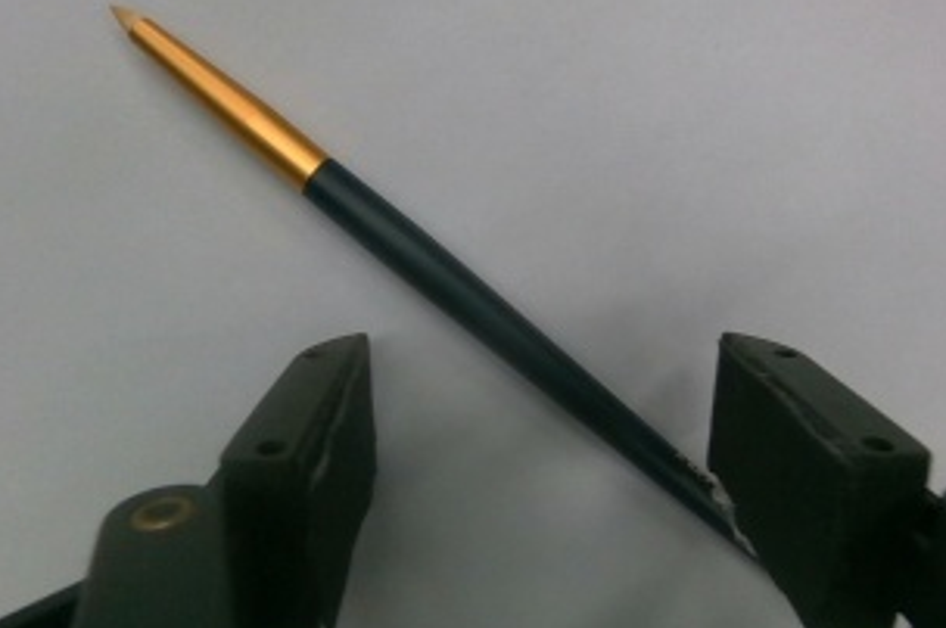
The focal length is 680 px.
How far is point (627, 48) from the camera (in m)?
0.116
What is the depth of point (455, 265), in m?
0.104
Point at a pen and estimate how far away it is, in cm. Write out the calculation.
Location: (374, 225)
Endpoints: (114, 11), (720, 503)
Size in pixels = √((720 − 114)² + (503 − 11)²) = 781 px
True size ≈ 12.3 cm
Depth = focal length × true size / size in pixels = 680 × 12.3 / 781 = 10.7 cm
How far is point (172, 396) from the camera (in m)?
0.102
